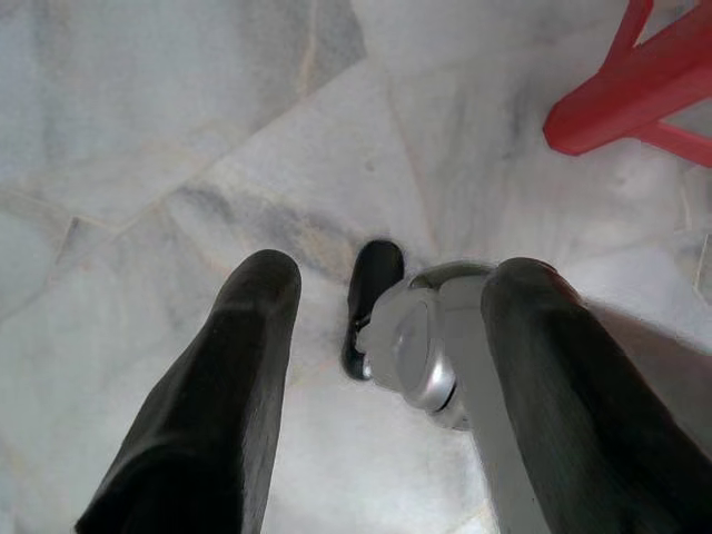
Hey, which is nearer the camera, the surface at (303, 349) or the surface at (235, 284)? surface at (235, 284)
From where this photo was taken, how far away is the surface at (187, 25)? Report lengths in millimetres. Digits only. 634
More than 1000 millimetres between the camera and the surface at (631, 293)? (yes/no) no
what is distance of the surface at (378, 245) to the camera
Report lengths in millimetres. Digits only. 622
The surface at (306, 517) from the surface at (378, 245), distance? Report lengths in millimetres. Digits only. 404
